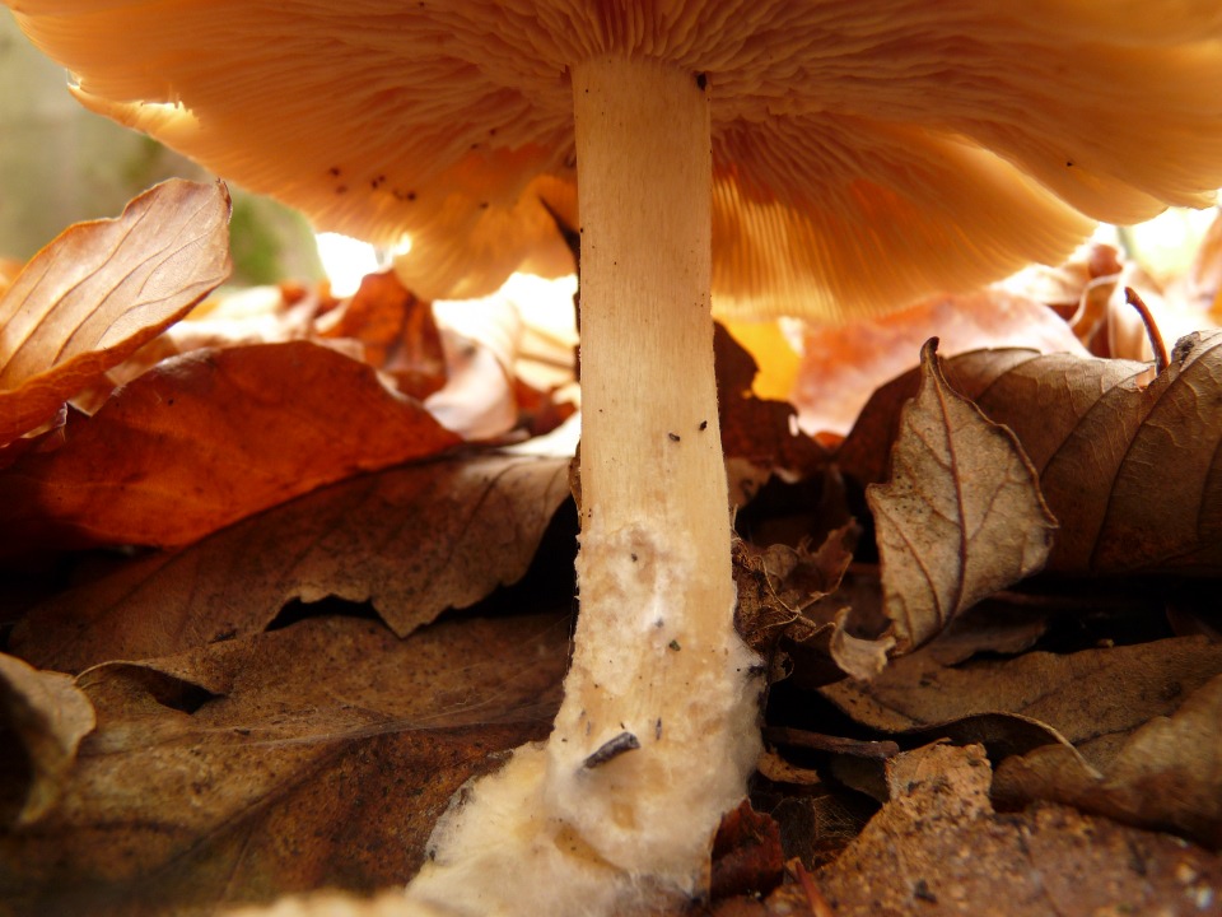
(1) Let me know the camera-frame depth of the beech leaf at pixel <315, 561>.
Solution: 100 millimetres
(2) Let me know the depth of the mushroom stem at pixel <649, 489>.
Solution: 86 millimetres
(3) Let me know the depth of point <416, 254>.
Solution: 138 millimetres
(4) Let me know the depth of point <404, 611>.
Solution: 96 millimetres
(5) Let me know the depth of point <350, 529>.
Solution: 105 millimetres
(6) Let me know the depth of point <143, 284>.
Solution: 88 millimetres
